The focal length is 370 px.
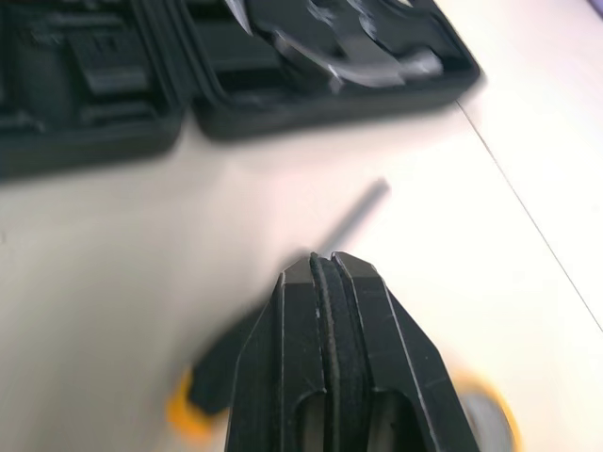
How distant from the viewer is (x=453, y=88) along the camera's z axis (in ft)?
0.903

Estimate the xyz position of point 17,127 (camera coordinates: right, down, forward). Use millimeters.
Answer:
(-125, -42, 166)

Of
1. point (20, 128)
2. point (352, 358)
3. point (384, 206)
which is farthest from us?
point (384, 206)

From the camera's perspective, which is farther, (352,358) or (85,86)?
(85,86)

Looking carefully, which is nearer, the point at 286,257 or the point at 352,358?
the point at 352,358

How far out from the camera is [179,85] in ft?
0.621

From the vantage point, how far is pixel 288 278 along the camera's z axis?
0.076 metres

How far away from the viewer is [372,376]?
0.057m

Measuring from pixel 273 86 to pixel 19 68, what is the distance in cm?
12.2

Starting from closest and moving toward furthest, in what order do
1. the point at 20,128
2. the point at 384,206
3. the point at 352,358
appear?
the point at 352,358
the point at 20,128
the point at 384,206

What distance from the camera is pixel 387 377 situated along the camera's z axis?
5.7 cm

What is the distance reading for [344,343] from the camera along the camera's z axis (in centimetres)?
6.3

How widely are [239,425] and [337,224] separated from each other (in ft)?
0.542

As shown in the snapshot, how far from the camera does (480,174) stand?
276 millimetres

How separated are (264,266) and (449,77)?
0.658 ft

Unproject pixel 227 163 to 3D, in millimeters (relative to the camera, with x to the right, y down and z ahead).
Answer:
(-40, -33, 206)

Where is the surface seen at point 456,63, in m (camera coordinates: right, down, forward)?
(0.118, -0.121, 0.286)

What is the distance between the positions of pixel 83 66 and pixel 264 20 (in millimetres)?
107

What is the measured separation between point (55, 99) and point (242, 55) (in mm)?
97

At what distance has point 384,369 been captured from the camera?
58 millimetres

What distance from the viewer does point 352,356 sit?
61 mm

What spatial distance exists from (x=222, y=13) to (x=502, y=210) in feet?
0.739

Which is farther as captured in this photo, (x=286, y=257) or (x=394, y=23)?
(x=394, y=23)
